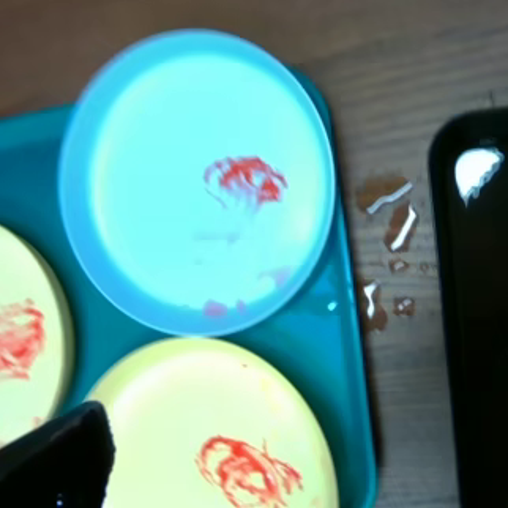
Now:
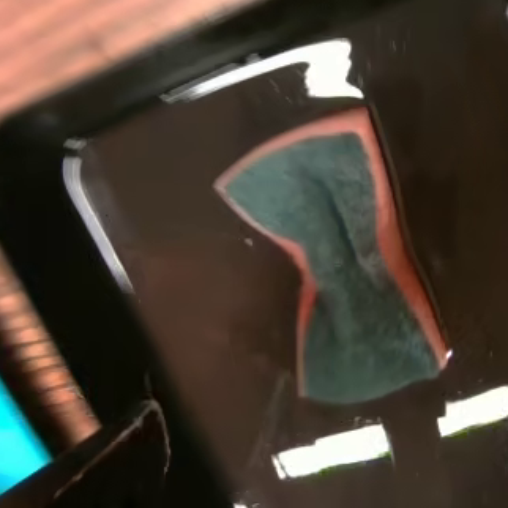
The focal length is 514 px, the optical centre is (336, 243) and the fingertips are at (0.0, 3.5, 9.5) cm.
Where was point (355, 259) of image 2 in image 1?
out of view
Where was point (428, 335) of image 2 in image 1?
out of view
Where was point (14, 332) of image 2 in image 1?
[360, 254]
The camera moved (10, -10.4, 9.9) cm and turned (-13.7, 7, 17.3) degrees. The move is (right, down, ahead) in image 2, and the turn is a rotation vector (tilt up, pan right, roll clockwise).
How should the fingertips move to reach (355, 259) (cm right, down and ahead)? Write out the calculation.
Match in image 1: out of view, so can't triangulate
Depth by eye ≈ 18.8 cm
Right of the camera = (x - centre x) × depth / focal length = (355 - 336) × 18.8 / 514 = 0.7 cm
Down from the camera = (y - centre y) × depth / focal length = (259 - 243) × 18.8 / 514 = 0.6 cm
Offset = (right, down, depth) - fingertips = (0.7, 0.6, 18.8) - (0.0, 3.5, 9.5) = (0.7, -2.9, 9.3) cm
Between the fingers? no
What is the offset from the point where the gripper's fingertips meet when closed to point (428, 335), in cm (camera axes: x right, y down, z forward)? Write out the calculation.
Match in image 1: out of view, so can't triangulate
Depth by eye ≈ 19.5 cm
Right of the camera = (x - centre x) × depth / focal length = (428 - 336) × 19.5 / 514 = 3.5 cm
Down from the camera = (y - centre y) × depth / focal length = (335 - 243) × 19.5 / 514 = 3.5 cm
Offset = (right, down, depth) - fingertips = (3.5, 3.5, 19.5) - (0.0, 3.5, 9.5) = (3.5, 0.0, 10.0) cm
Between the fingers? no
